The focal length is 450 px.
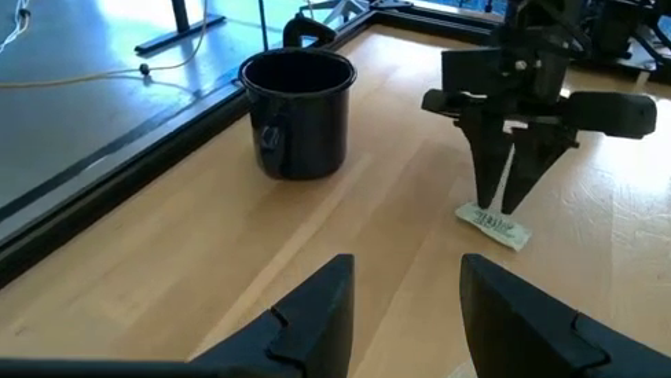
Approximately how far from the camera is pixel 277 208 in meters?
0.379

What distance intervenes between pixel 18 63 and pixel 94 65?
0.387m

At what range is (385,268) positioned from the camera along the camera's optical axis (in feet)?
1.081

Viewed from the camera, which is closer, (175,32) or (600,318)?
(600,318)

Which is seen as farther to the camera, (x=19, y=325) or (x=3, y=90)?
(x=3, y=90)

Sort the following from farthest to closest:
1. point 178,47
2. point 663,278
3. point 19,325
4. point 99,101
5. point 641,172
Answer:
point 178,47 > point 99,101 > point 641,172 > point 663,278 > point 19,325

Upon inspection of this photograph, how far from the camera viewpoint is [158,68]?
2.509 m

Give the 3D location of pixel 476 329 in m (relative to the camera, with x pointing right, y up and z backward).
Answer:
(0.028, -0.028, -0.088)

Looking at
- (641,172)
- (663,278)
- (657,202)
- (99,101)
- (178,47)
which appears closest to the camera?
(663,278)

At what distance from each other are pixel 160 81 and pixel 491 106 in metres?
2.370

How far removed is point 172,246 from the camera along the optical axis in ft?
1.110

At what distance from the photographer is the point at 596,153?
0.473 meters

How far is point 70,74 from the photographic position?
2373 mm

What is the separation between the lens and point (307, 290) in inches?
3.24

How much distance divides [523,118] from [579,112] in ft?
0.129

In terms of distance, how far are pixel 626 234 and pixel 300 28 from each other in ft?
1.602

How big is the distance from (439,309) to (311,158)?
0.171 meters

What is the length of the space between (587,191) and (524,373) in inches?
16.10

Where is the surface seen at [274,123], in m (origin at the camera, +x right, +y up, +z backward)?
(-0.050, 0.055, -0.372)

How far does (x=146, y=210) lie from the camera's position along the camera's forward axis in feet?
1.208

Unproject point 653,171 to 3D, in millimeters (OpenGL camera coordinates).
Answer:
(333, 19, -449)

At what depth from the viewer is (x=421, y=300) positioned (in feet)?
1.009

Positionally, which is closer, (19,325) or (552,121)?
(19,325)
